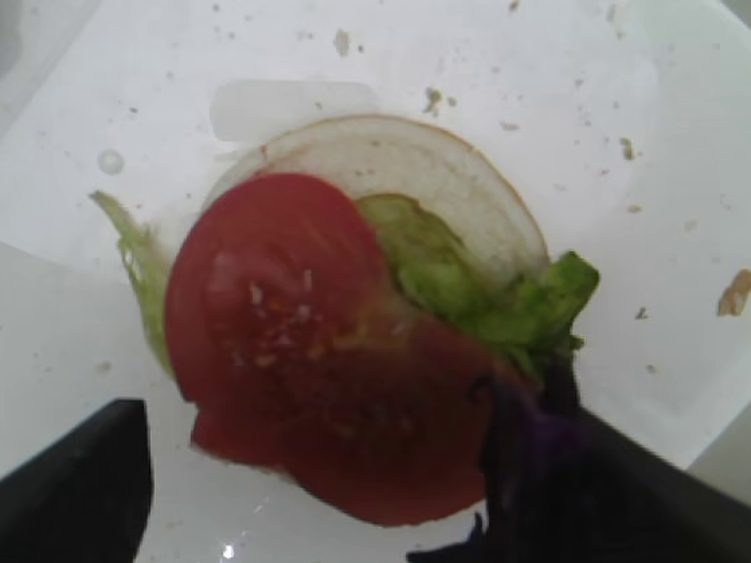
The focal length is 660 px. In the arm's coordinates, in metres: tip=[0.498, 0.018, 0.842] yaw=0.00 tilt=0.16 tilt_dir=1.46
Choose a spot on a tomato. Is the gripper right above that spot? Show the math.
Tomato: pixel (320, 379)
Spot straight below the gripper: (337, 404)
Gap right in the image: about -0.003 m
Gap up in the image: about 0.006 m
Image right, in the arm's axes = (cos(yaw), sin(yaw)) = (cos(0.00), sin(0.00)) = (1.000, 0.000)
Image up, in the arm's axes = (-sin(yaw), cos(yaw)) = (0.000, 1.000)
Move = gap right * image right + gap up * image up = -0.003 * (1.000, 0.000) + 0.006 * (0.000, 1.000) = (-0.003, 0.006) m
Target = tip + move = (0.498, 0.018) + (-0.003, 0.006) = (0.495, 0.024) m
Length of the move = sqrt((-0.003)^2 + 0.006^2) = 0.007 m
Lined up (within 0.02 m)? 0.007 < 0.02, so yes
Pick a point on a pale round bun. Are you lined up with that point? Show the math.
Pale round bun: pixel (367, 155)
Spot straight below the gripper: (337, 404)
Gap right in the image: about 0.008 m
Gap up in the image: about 0.052 m
Image right, in the arm's axes = (cos(yaw), sin(yaw)) = (cos(0.00), sin(0.00)) = (1.000, 0.000)
Image up, in the arm's axes = (-sin(yaw), cos(yaw)) = (0.000, 1.000)
Move = gap right * image right + gap up * image up = 0.008 * (1.000, 0.000) + 0.052 * (0.000, 1.000) = (0.008, 0.052) m
Target = tip + move = (0.498, 0.018) + (0.008, 0.052) = (0.506, 0.070) m
Length of the move = sqrt(0.008^2 + 0.052^2) = 0.053 m
Lined up (within 0.02 m)? 0.053 >= 0.02, so no
